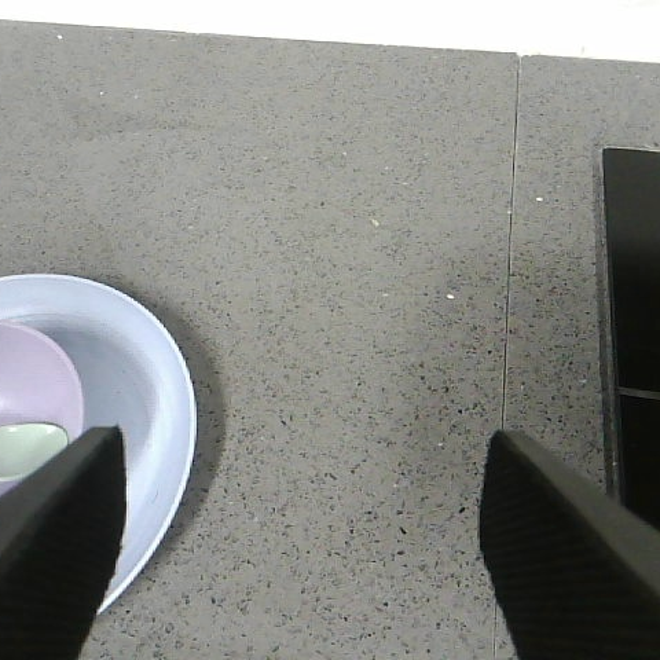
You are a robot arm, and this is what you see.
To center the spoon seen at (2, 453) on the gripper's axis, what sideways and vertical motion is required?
left by 16.7 cm, then down by 13.6 cm
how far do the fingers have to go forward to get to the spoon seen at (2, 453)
22.4 cm
